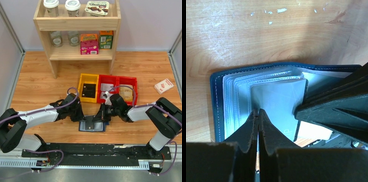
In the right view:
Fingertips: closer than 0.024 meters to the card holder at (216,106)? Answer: No
